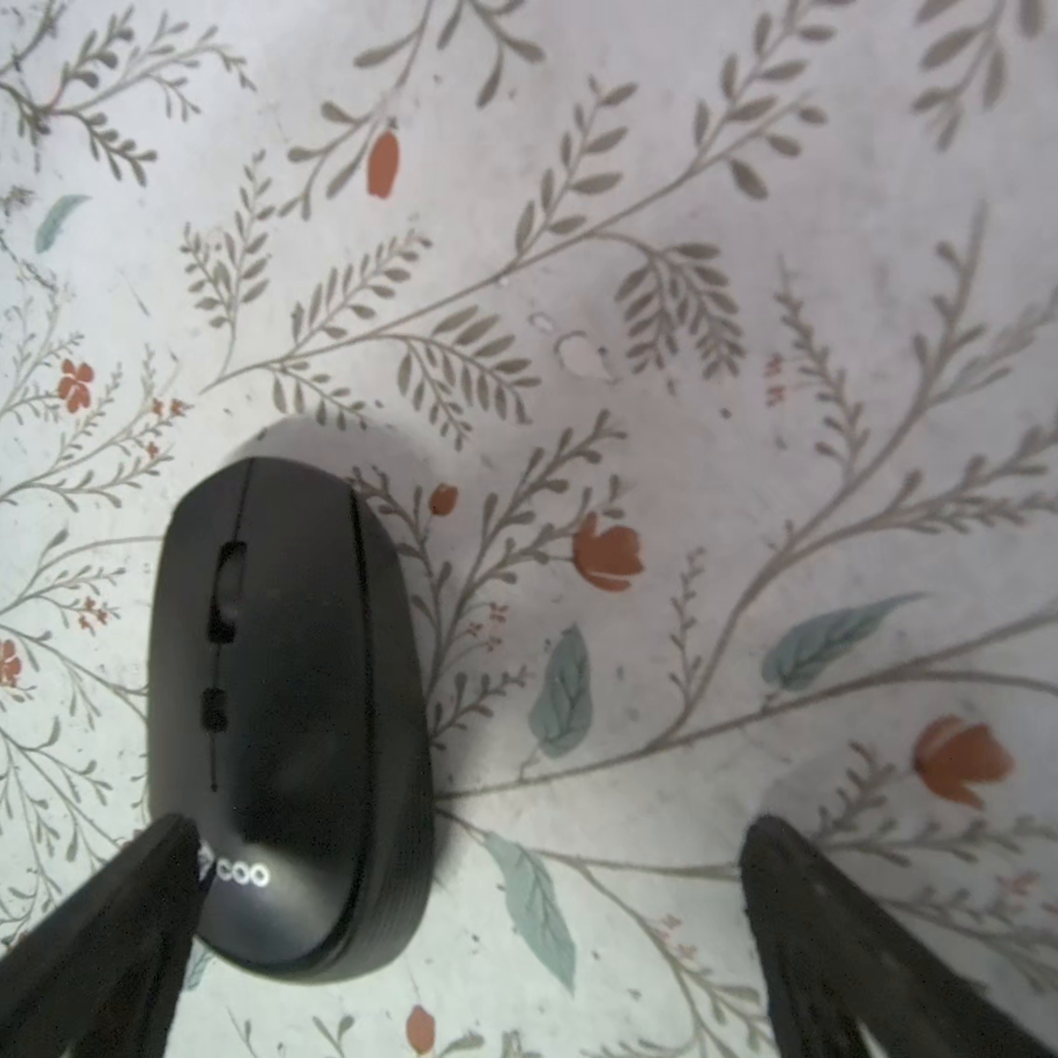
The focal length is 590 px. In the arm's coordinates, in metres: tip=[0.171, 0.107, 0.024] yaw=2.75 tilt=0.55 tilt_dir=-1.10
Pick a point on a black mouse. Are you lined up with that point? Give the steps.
Black mouse: at (286, 699)
Going straight down, the gripper lands at: (522, 788)
Offset right in the image ≈ -0.034 m
Offset up in the image ≈ 0.020 m
Image right, in the arm's axes = (cos(yaw), sin(yaw)) = (cos(2.75), sin(2.75)) = (-0.924, 0.382)
Image up, in the arm's axes = (-sin(yaw), cos(yaw)) = (-0.382, -0.924)
Move = offset right × image right + offset up × image up = -0.034 × (-0.924, 0.382) + 0.020 × (-0.382, -0.924) = (0.024, -0.031) m
Target = tip + move = (0.171, 0.107) + (0.024, -0.031) = (0.195, 0.076) m
Length of the move = √(0.024² + (-0.031)²) = 0.039 m
Lined up (within 0.02 m)? 0.039 ≥ 0.02, so no
